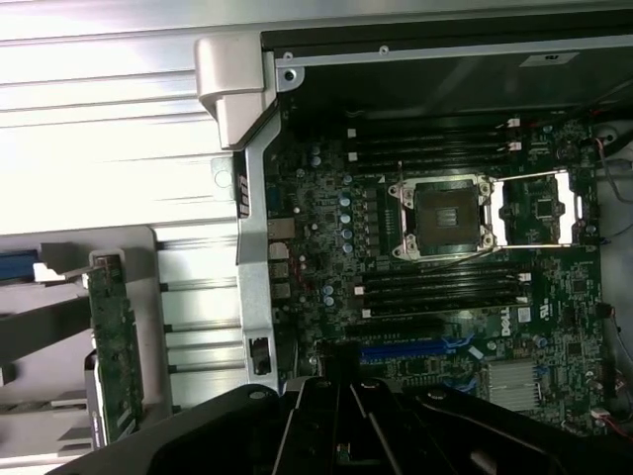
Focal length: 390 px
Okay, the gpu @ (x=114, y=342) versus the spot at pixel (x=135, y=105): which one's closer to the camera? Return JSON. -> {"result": "gpu @ (x=114, y=342)"}
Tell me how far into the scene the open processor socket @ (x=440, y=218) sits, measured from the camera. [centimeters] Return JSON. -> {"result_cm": 35.1}
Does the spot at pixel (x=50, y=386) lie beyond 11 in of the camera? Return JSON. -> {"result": true}
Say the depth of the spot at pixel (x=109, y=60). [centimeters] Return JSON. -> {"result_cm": 36.1}
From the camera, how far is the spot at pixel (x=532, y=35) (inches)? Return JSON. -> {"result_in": 8.0}
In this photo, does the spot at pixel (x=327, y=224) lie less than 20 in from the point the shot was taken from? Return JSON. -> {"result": true}
